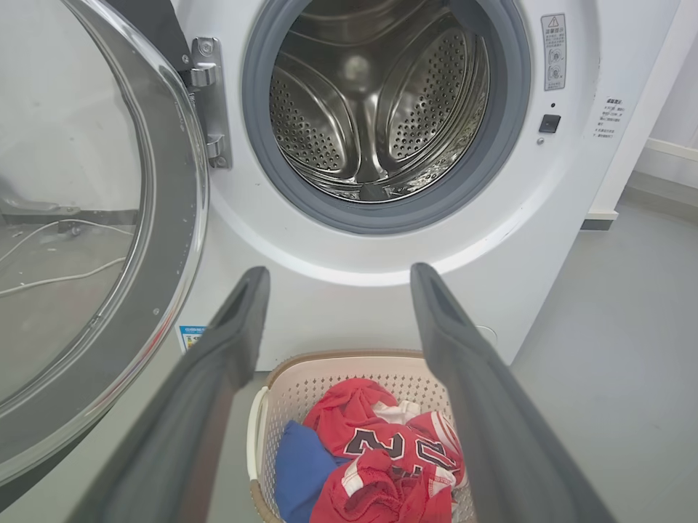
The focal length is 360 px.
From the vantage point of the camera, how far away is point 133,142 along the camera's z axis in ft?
0.932

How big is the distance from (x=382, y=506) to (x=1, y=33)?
0.549 metres

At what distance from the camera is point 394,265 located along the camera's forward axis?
547mm

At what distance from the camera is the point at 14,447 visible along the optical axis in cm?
23.3

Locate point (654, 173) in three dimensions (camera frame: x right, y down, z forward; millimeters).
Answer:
(1476, -423, 1632)

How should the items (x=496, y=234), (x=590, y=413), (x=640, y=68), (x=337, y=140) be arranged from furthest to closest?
(x=337, y=140), (x=590, y=413), (x=496, y=234), (x=640, y=68)

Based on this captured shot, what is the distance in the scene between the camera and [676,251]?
3.767 feet

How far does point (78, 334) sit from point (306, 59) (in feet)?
2.145

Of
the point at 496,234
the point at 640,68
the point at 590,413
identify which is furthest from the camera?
the point at 590,413

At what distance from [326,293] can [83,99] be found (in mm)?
379

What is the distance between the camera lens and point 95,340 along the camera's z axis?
0.303 metres

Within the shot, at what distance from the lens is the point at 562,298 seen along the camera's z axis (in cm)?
93.4

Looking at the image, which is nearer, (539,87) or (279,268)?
(539,87)

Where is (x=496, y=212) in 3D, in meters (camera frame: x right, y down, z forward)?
(0.213, -0.071, 0.510)

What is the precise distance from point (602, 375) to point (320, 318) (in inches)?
24.34

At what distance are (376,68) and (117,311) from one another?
674 millimetres

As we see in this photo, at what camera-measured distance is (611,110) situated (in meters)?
0.413

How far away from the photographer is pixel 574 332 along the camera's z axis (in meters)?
0.833

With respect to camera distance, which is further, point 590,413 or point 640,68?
point 590,413

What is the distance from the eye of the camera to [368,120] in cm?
80.0

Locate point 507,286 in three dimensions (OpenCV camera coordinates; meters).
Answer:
(0.255, 0.041, 0.571)

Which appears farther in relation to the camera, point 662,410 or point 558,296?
point 558,296

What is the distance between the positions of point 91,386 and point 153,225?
0.140 meters
